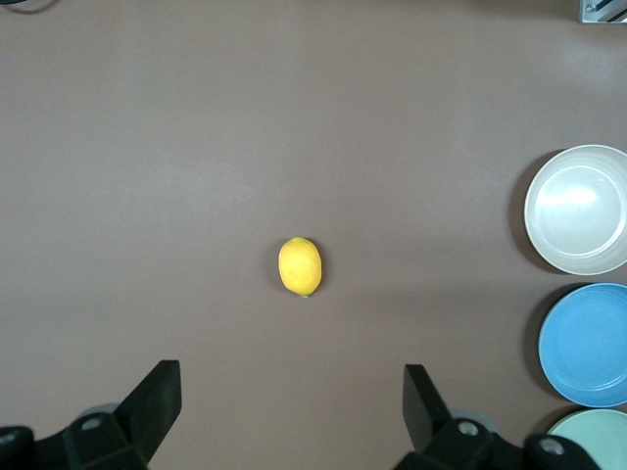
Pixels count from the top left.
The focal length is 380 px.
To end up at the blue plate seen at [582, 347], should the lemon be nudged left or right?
right
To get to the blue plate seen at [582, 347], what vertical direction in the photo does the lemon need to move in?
down
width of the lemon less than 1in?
no
